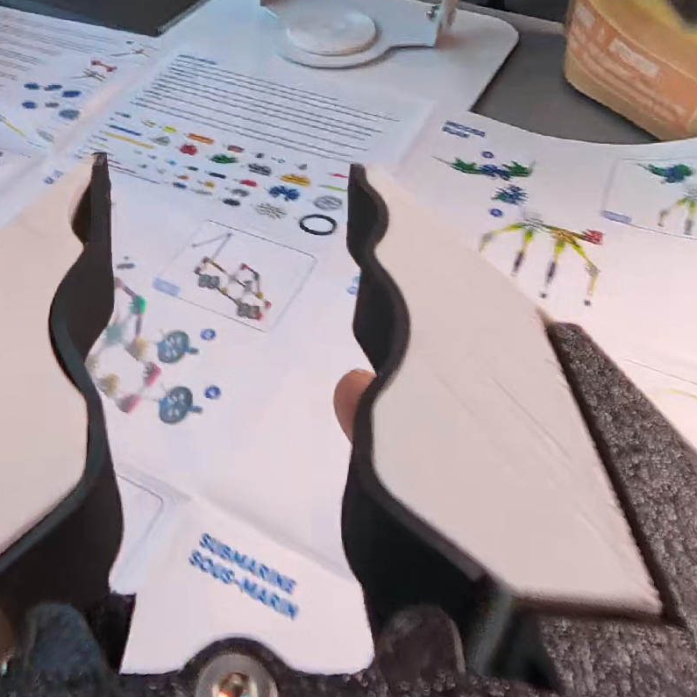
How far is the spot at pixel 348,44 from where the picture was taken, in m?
It's roughly 0.459 metres from the lens.

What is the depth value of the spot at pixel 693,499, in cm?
The depth is 8.1 centimetres.

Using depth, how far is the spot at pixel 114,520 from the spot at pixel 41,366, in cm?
2.0 centimetres

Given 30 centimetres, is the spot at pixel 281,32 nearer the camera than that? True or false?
false

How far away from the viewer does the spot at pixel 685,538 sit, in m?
It's roughly 0.077 metres from the lens.

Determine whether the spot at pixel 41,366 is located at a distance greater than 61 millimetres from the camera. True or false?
true

